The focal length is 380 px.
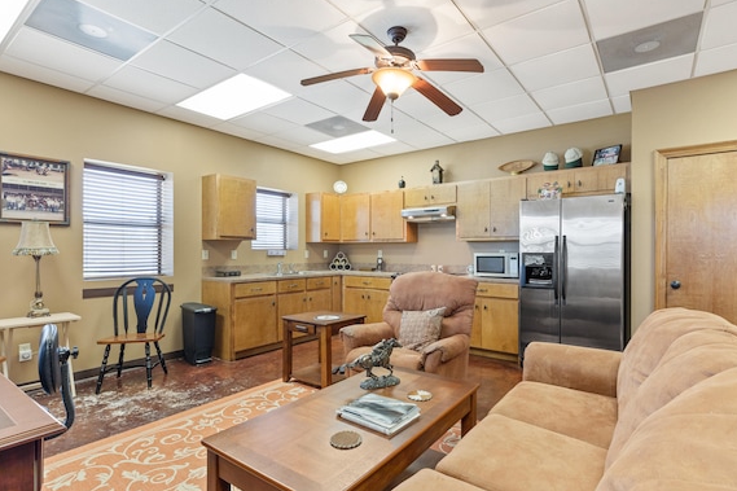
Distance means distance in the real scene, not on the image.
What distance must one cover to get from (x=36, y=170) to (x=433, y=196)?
441 centimetres

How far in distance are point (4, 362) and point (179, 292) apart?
1718mm

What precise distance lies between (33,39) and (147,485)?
3226 millimetres

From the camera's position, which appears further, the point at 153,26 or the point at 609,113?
the point at 609,113

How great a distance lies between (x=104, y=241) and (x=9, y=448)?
3.62 meters

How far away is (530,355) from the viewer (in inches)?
94.0

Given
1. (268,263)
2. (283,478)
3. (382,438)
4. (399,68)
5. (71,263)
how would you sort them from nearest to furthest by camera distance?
1. (283,478)
2. (382,438)
3. (399,68)
4. (71,263)
5. (268,263)

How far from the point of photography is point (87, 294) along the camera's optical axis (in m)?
3.95

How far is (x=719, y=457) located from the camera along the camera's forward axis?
609 millimetres

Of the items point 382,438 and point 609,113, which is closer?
point 382,438

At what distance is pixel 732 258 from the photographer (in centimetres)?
323

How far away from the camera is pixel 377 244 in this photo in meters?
6.43

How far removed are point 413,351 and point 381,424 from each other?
4.52ft

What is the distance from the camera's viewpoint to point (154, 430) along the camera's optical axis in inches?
107

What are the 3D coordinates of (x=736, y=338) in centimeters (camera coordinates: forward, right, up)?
(129, 130, -33)

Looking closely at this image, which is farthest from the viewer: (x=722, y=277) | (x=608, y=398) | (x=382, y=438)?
(x=722, y=277)

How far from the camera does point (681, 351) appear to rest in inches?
50.4

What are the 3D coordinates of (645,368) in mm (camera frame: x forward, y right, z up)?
(1545, 1163, -516)

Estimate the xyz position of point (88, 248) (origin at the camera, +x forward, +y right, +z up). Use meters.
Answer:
(4.05, -2.90, -0.03)

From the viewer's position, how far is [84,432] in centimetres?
270

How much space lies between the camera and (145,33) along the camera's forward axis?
283cm

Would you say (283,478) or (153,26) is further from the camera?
(153,26)

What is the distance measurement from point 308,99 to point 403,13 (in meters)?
1.63
